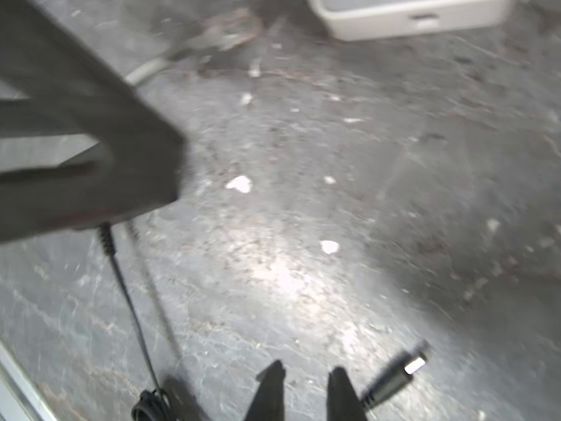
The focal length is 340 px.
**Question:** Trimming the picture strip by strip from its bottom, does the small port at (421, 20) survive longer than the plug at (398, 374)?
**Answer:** yes

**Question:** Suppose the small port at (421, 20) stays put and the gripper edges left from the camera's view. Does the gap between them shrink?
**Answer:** no

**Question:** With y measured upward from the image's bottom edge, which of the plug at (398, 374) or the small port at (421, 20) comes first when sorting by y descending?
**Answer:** the small port

